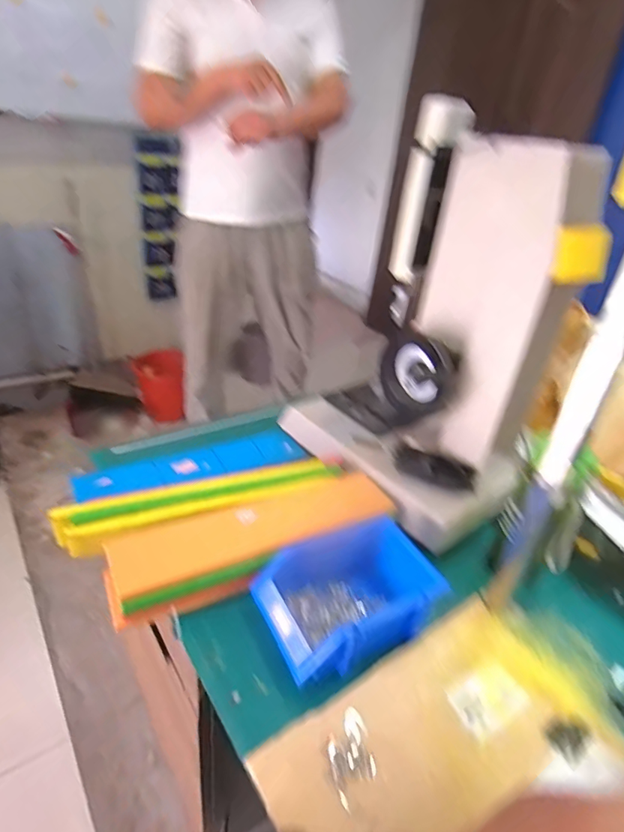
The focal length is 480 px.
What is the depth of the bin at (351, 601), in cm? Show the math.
Edge pixels: (271, 635), (425, 557)
Actual size ≈ 19.2 cm
Size in pixels = √((425 − 271)² + (635 − 557)²) = 173 px
Distance = focal length × actual size ÷ size in pixels = 480 × 19.2 ÷ 173 = 53.3 cm
